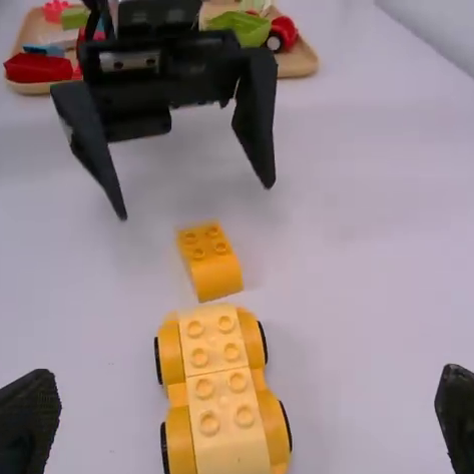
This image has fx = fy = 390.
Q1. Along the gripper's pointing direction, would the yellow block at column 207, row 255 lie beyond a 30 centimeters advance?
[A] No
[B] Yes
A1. [A] No

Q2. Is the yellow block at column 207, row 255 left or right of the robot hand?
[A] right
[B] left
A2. [B] left

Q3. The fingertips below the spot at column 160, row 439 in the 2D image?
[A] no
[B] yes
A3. [A] no

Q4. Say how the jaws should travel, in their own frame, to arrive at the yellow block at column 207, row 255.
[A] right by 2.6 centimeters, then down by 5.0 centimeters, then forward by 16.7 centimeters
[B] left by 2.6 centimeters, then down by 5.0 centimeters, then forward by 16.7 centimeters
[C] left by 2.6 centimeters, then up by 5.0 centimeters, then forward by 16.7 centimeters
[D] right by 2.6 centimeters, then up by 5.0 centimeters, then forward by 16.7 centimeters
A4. [B] left by 2.6 centimeters, then down by 5.0 centimeters, then forward by 16.7 centimeters

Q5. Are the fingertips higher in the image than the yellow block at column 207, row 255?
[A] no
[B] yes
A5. [A] no

